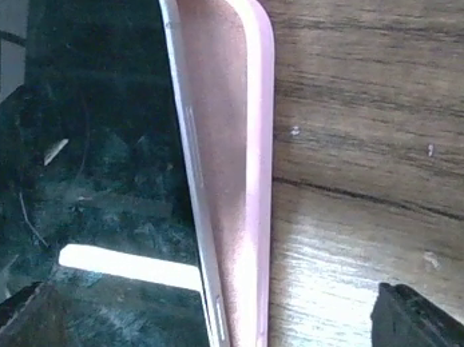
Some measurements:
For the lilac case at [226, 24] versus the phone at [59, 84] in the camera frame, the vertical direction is up.
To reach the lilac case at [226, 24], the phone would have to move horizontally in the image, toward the right.
